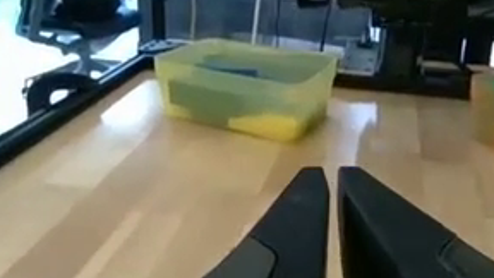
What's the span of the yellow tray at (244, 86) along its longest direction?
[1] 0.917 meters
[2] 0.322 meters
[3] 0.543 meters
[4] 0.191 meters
4
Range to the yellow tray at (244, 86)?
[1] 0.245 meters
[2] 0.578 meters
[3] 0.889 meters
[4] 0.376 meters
2
